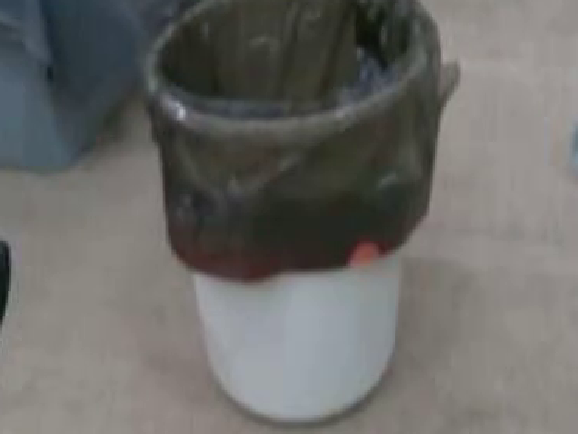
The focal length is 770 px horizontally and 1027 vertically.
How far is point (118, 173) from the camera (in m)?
1.071
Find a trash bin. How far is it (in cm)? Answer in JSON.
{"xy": [278, 58], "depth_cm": 77.1}
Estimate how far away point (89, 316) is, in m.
0.860
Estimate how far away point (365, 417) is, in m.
0.722
